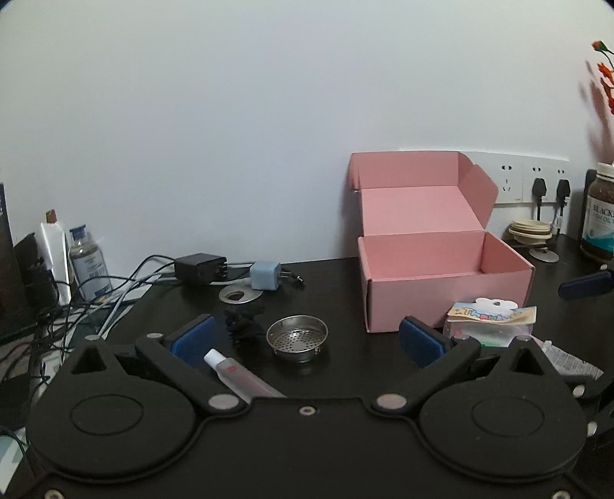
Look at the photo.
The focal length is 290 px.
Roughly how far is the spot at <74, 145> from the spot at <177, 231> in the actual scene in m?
0.293
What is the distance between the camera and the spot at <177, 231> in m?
0.454
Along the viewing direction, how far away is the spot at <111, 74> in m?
0.353
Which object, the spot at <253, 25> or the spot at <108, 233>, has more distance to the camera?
spot at <108, 233>
